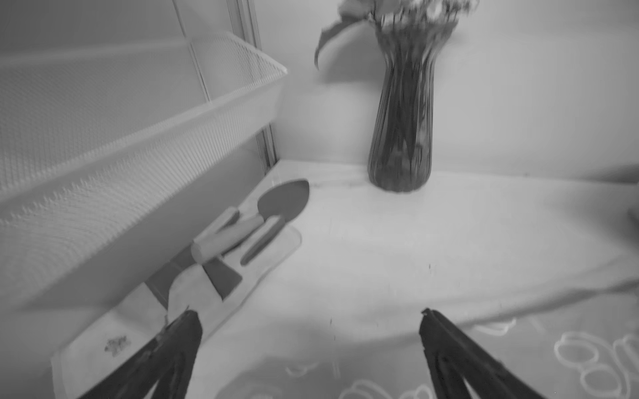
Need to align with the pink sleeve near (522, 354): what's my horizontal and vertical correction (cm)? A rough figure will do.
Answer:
right 18 cm and down 11 cm
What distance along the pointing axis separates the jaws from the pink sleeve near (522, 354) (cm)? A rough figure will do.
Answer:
approximately 5 cm
